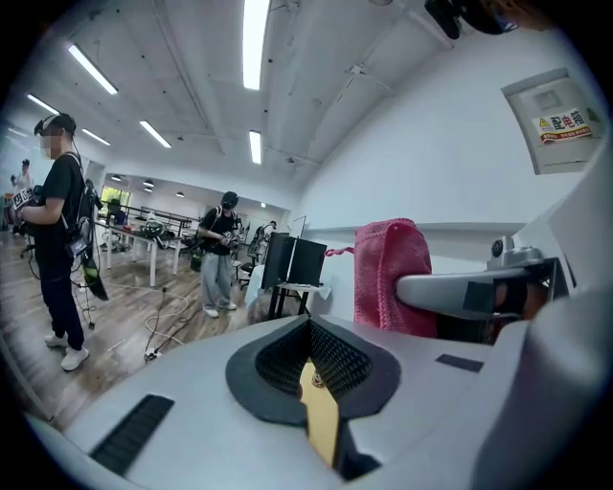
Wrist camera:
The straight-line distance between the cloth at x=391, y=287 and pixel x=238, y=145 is 4.7 m.
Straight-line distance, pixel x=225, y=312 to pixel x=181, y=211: 4.7 m.
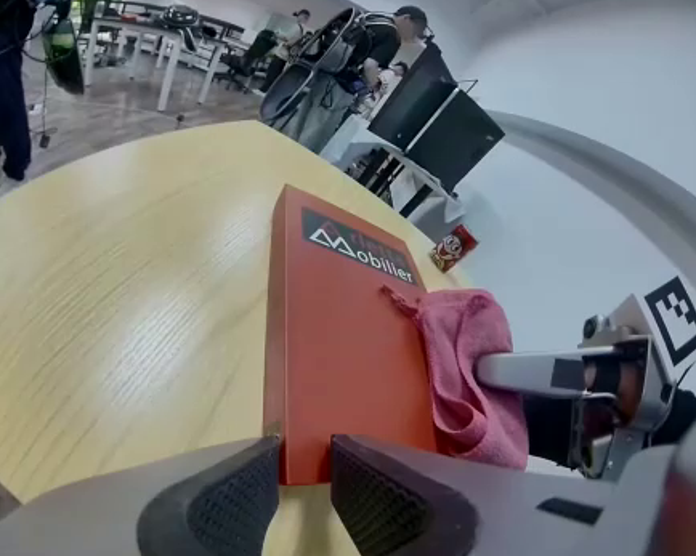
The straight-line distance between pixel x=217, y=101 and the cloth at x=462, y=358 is 3.7 m.
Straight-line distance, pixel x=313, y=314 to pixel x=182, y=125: 2.5 m.
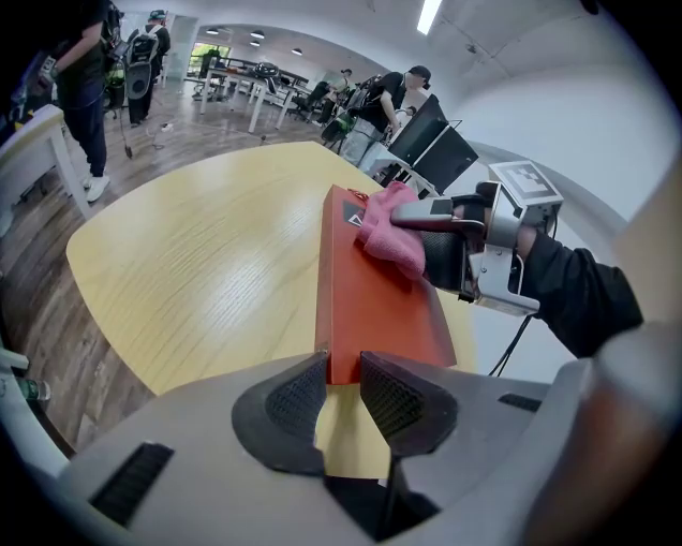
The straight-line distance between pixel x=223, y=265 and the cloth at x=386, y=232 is 0.2 m.
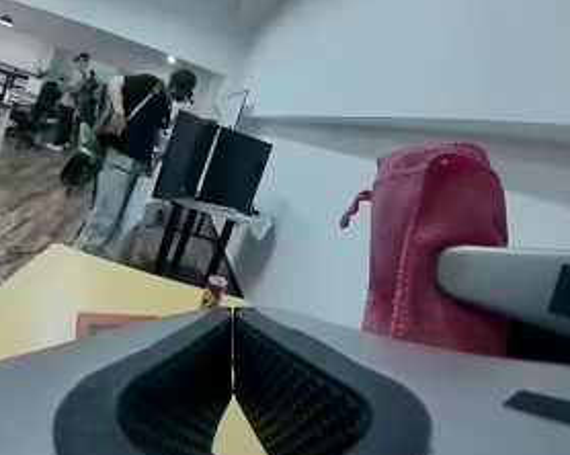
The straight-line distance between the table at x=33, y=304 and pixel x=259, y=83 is 3.2 m.
